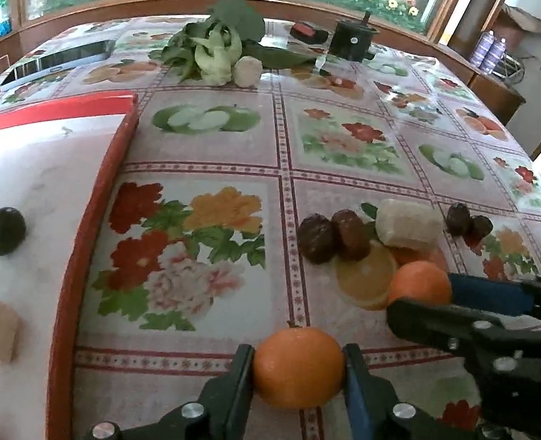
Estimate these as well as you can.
**Question:** At what distance from the camera does the flowered tablecloth at pixel (213,142) appear (millimetres)?
**Answer:** 211 millimetres

**Question:** Pick the farther one: the small orange at pixel (299,367) or the red-rimmed tray at pixel (81,222).
**Answer:** the red-rimmed tray

**Question:** What's the range from the camera to point (527,166) (millimetres)?
**Answer:** 303 millimetres

